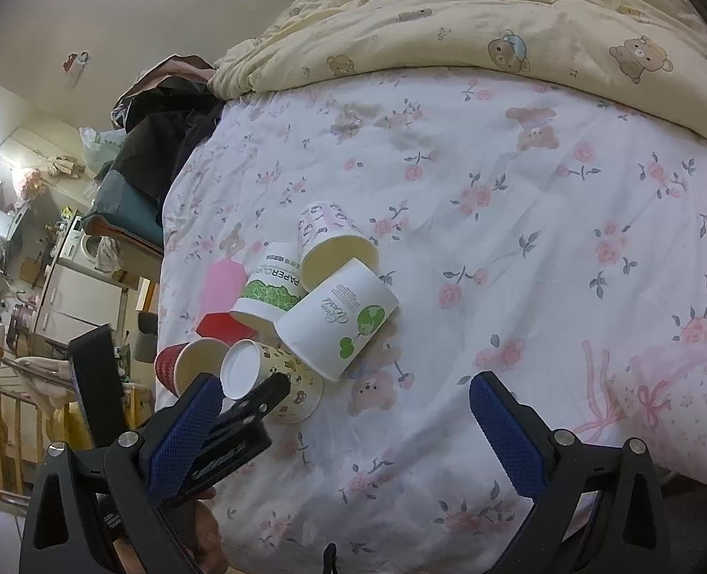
Length of the straight line joining point (263, 147) and point (388, 473)?
1. 81.8 in 2. 41.7 in 3. 21.3 in
Answer: 3
Depth to point (120, 281), please.
1. 18.6 in 2. 38.8 in
Answer: 2
Which sits in front relative to the camera, point (263, 147) or point (388, 473)?
1. point (263, 147) 2. point (388, 473)
Answer: 2
does the camera sit more than 4.9 in from point (382, 193)
1. No 2. Yes
Answer: 2
Tell me if point (149, 237) is nearer to the camera than 10 in.
1. No 2. Yes
Answer: 1
Now find how far point (382, 193) is from point (120, 281).
1. 137.5 in 2. 47.6 in 3. 233.6 in 4. 80.9 in
Answer: 2
